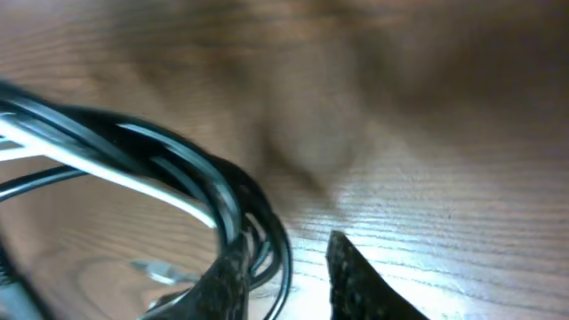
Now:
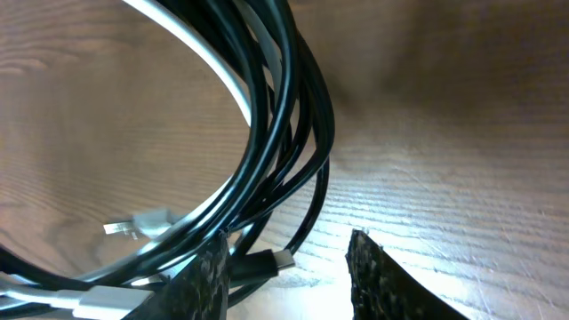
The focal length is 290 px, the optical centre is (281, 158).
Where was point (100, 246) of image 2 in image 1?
[82, 273]
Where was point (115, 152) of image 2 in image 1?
[96, 181]
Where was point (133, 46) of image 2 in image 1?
[112, 83]
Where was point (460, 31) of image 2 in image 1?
[382, 70]
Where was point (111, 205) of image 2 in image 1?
[92, 232]
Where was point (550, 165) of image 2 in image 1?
[458, 179]
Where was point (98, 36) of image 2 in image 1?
[80, 74]
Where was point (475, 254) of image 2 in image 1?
[409, 258]
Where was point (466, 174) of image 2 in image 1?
[396, 189]
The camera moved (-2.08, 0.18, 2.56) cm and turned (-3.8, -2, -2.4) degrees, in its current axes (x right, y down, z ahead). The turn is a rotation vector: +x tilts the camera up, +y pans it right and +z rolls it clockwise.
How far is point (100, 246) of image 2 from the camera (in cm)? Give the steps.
Match in image 1: (82, 273)
Lens distortion: small
With the camera's turn undone = (82, 273) rotated by (3.8, 2, 2.4) degrees = (97, 241)
Parallax in y = 241 - 246 = -5 px, too small to triangulate
Depth: about 32.0 cm
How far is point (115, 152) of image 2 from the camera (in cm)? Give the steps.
Match in image 1: (96, 181)
Lens distortion: small
With the camera's turn undone = (96, 181) rotated by (3.8, 2, 2.4) degrees = (110, 154)
Parallax in x = 110 - 115 = -5 px, too small to triangulate
Depth: about 29.5 cm
